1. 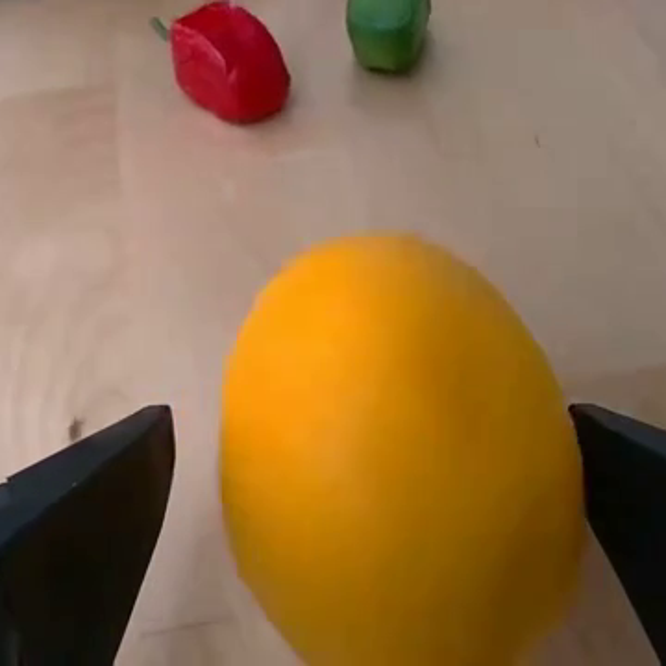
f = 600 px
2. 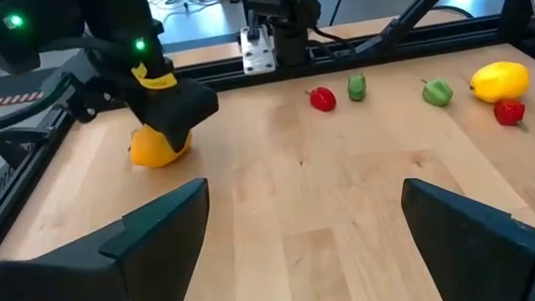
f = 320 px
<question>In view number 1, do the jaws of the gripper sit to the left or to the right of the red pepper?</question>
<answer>Right</answer>
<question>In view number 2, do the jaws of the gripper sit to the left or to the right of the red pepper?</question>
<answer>Left</answer>
